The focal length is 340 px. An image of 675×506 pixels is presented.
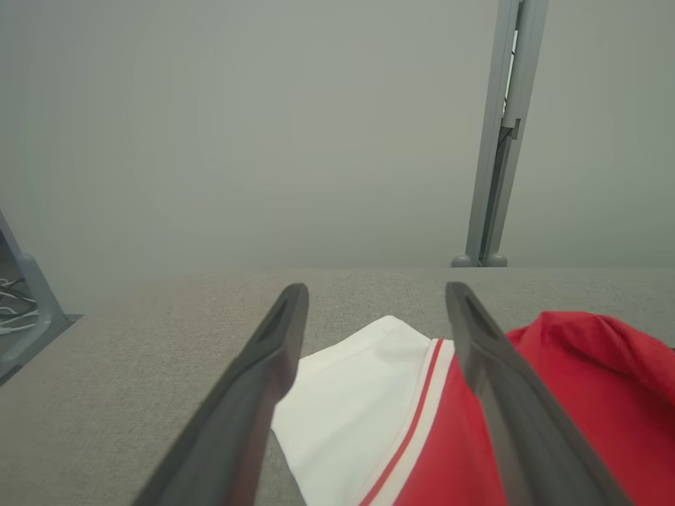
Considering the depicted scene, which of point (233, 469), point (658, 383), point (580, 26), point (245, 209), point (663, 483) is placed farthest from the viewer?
point (245, 209)

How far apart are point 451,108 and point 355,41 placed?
190 mm

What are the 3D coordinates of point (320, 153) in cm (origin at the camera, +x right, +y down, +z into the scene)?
(-2.8, -18.2, 64.7)

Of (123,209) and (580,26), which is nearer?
(580,26)

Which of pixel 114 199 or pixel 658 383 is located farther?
pixel 114 199

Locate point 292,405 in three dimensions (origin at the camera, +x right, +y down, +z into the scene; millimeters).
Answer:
(-30, 104, 235)

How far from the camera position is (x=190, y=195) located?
2.366ft

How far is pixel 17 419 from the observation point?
26.3 cm

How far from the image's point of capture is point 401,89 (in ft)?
1.900

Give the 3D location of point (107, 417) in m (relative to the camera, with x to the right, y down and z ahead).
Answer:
(-0.161, 0.116, 0.254)

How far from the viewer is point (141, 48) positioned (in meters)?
0.607

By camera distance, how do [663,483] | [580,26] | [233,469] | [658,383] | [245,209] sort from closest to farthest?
1. [233,469]
2. [663,483]
3. [658,383]
4. [580,26]
5. [245,209]

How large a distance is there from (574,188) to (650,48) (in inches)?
9.75

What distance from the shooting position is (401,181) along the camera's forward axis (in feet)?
2.136

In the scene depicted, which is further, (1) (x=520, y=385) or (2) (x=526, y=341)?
(2) (x=526, y=341)

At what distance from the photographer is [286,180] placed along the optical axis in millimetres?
681

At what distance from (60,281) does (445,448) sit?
98.9cm

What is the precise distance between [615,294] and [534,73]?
409 mm

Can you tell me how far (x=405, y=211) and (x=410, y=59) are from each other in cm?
26.1

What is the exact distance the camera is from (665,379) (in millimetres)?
174

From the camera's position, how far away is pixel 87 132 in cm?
68.8

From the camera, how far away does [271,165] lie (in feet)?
2.206

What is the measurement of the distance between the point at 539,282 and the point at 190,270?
27.70 inches
